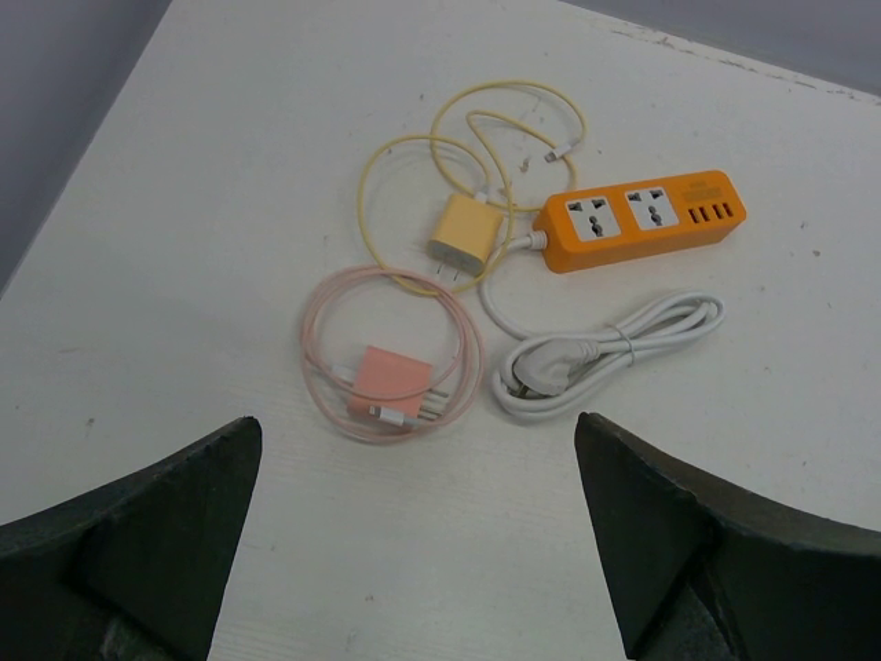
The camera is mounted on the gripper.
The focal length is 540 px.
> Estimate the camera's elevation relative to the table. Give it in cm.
33.6 centimetres
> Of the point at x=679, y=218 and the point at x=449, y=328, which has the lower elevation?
The point at x=449, y=328
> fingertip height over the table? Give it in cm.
19.0 centimetres
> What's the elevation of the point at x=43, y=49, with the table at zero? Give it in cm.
2.5 centimetres
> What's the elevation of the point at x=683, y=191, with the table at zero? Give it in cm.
3.1 centimetres
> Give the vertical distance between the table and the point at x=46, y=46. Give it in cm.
2.4 centimetres
